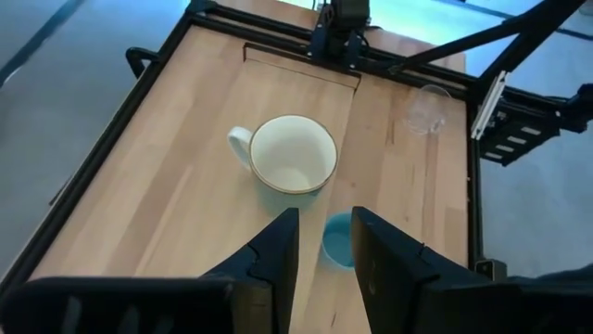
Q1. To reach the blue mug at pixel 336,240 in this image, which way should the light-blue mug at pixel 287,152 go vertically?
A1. down

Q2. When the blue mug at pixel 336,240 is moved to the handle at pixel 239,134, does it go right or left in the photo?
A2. left

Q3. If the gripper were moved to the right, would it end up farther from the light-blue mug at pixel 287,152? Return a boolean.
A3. true

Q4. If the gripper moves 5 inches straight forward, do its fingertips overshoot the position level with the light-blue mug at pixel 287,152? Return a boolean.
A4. false

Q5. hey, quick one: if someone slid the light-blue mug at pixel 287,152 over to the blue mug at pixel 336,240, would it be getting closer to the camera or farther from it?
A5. farther

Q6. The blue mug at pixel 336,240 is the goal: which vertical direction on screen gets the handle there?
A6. down

